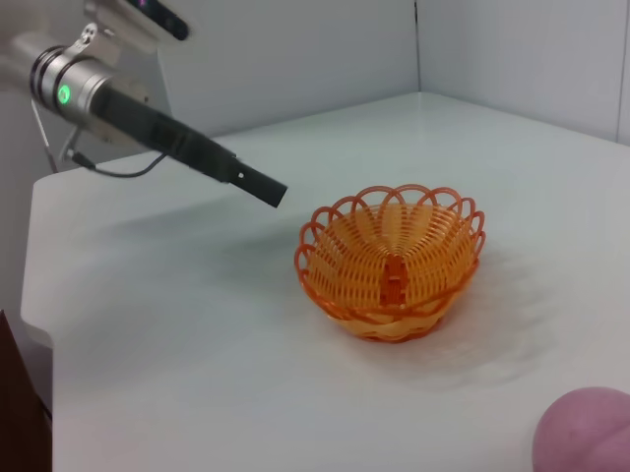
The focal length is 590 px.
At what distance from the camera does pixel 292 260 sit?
484mm

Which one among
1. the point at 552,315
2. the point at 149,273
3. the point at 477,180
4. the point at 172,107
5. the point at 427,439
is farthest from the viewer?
the point at 172,107

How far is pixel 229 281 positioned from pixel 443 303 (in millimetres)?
180

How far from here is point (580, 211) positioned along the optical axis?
49.4cm

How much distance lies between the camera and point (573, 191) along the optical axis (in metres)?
0.533

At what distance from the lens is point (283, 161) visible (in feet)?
2.388

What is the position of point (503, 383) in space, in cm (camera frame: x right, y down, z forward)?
(9.7, 7.8, 31.9)

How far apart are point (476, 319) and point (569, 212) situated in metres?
0.175

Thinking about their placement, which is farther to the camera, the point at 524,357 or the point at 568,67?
the point at 568,67

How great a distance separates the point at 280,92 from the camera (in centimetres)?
90.3

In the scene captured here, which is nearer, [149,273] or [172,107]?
[149,273]

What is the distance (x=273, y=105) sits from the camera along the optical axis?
907 millimetres

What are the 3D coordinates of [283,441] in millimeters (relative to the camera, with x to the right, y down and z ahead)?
(-19, 103, 303)

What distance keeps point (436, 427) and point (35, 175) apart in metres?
1.050

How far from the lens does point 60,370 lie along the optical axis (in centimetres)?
38.7

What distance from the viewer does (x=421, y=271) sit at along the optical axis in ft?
1.344

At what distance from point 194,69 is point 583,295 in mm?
642

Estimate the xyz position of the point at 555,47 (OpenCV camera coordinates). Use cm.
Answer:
(26.7, -21.6, 68.6)

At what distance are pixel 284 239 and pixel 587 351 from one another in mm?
269

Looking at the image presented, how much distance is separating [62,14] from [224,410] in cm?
89.4

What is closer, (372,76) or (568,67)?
(568,67)

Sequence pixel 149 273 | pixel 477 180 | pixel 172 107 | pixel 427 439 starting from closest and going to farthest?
pixel 427 439 → pixel 149 273 → pixel 477 180 → pixel 172 107

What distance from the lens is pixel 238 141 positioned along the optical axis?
0.845 meters
